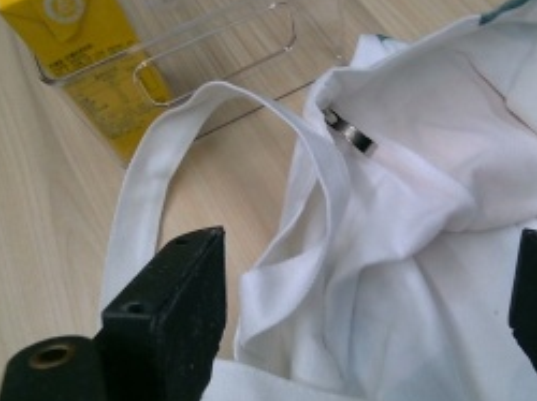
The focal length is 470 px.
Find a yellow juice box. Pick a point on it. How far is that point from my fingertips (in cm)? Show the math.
Where the fingertips would meet: at (360, 250), depth ≈ 11.2 cm
Yellow juice box: at (56, 3), depth ≈ 18.1 cm
Ahead = object depth - fingertip depth = 18.1 - 11.2 = 6.9 cm
Right of the fingertips ≈ -11.3 cm
Down from the fingertips ≈ -9.3 cm
Straight-line distance = √(ahead² + right² + down²) = √(6.9² + (-11.3)² + (-9.3)²) = 16.2 cm
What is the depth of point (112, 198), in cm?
26.6
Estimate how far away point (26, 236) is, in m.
0.260
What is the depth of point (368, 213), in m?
0.219
